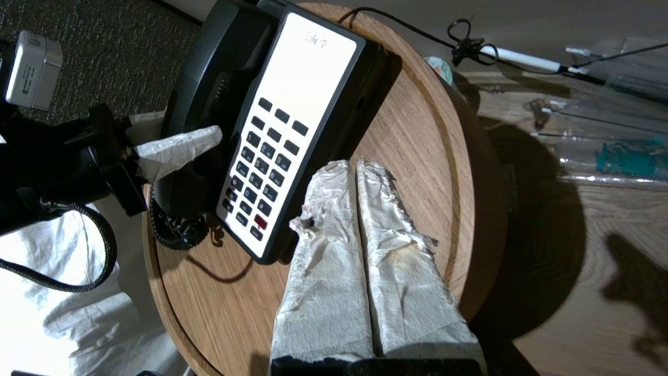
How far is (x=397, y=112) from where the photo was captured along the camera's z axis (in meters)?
0.307

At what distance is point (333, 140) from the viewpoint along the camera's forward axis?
310 millimetres

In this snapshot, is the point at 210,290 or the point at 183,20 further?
the point at 183,20

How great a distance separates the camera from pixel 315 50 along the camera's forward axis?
0.950 feet

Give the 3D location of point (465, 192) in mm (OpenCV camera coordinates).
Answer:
(89, 3, 268)

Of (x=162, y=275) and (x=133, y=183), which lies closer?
(x=133, y=183)

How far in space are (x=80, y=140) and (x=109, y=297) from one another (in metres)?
0.461

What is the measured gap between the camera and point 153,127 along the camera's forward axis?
349 mm

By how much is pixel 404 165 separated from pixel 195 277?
0.286 metres

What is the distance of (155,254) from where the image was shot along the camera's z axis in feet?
1.602

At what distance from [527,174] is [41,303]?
2.877 feet

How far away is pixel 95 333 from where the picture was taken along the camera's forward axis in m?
0.635

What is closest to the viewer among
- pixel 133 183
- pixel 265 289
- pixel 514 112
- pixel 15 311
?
pixel 133 183

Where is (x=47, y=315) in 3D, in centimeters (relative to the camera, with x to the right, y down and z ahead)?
(-44.6, 19.8, 58.1)

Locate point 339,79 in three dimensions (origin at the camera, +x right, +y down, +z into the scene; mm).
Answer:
(3, -78, 282)

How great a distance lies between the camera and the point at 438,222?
0.935 ft

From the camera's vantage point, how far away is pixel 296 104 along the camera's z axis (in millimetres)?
305

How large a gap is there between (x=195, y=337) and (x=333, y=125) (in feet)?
1.005

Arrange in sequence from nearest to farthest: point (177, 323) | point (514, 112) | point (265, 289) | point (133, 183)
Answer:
point (133, 183) → point (265, 289) → point (177, 323) → point (514, 112)

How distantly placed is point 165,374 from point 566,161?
34.18 inches

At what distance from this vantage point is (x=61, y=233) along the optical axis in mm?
577

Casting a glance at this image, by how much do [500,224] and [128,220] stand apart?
0.589 meters

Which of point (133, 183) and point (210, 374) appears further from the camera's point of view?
point (210, 374)
